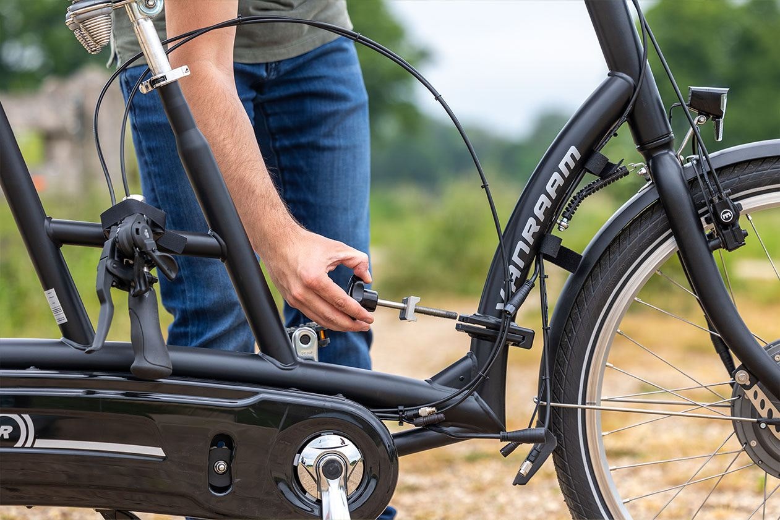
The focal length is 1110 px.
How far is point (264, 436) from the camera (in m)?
1.44
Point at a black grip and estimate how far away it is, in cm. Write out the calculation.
Pixel: (147, 338)
Opposite edges: (141, 295), (154, 378)
Size in the image = √((154 − 141)² + (378 − 295)²) = 84 px
Physical size ≈ 10.7 cm
Depth = focal length × physical size ÷ size in the image = 1110 × 10.7 ÷ 84 = 141.4 cm
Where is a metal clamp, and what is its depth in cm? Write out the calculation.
Pixel: (164, 78)
Opposite edges: (139, 89), (188, 68)
Size in the image = √((188 − 139)² + (89 − 68)²) = 53 px
Physical size ≈ 6.8 cm
Depth = focal length × physical size ÷ size in the image = 1110 × 6.8 ÷ 53 = 142.4 cm
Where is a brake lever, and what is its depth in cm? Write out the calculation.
Pixel: (104, 292)
Opposite edges: (98, 349), (114, 226)
Size in the image = √((114 − 98)² + (349 − 226)²) = 124 px
Physical size ≈ 15.5 cm
Depth = focal length × physical size ÷ size in the image = 1110 × 15.5 ÷ 124 = 138.8 cm
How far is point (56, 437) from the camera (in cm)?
141.5
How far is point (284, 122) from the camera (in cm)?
174.3
